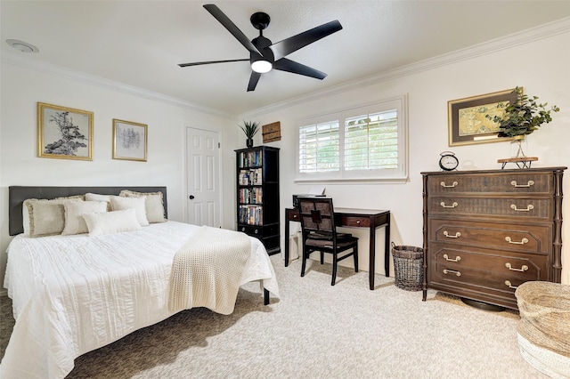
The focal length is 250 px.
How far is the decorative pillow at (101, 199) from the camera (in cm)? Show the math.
Opposite edges: (84, 198), (111, 203)
True span: about 31.5 cm
Apparent span = sqrt((111 - 84)^2 + (203 - 198)^2) = 27 px
Distance from the camera = focal length * true span / apparent span = 250 * 31.5 / 27 = 291.7 cm
